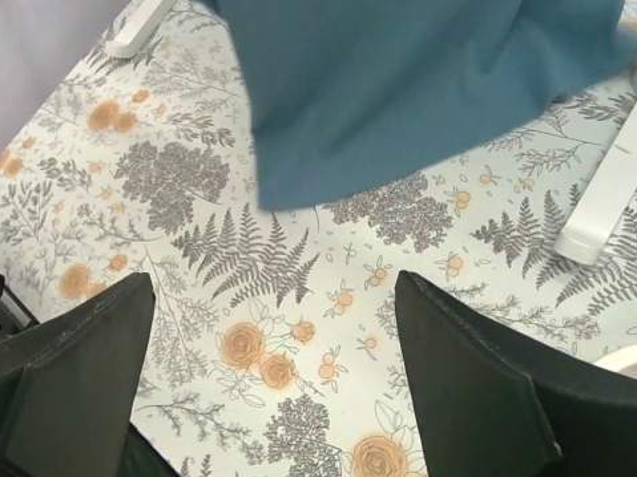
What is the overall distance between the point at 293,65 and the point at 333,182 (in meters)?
0.130

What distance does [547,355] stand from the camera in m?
0.091

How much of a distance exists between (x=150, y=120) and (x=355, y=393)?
0.394 meters

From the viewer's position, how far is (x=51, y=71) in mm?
711

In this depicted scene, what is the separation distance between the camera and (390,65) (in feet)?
1.340

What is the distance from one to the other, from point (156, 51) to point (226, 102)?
158 mm

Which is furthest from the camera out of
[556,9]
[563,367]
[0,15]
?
[0,15]

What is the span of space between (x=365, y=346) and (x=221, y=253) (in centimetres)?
16.6

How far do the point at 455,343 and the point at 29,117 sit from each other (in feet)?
2.565

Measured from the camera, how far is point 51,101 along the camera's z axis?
678 millimetres

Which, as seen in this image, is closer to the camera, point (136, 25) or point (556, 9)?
point (556, 9)

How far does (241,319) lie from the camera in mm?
467

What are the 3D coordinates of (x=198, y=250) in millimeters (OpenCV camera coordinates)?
(-118, 12, 509)

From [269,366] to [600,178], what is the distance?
0.976 feet

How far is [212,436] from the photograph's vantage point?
43.3 cm

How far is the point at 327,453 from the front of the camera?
15.84 inches

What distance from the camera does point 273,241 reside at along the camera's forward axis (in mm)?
489

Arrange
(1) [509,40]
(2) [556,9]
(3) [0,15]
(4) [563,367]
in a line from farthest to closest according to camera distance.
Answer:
(3) [0,15]
(1) [509,40]
(2) [556,9]
(4) [563,367]

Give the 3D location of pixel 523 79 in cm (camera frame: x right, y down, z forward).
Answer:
(17.4, -13.7, 45.3)

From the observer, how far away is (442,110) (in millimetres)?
461

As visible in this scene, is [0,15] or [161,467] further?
[0,15]

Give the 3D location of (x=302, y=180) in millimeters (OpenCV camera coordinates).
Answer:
(-15, -54, 478)

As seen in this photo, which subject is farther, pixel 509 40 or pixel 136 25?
pixel 136 25
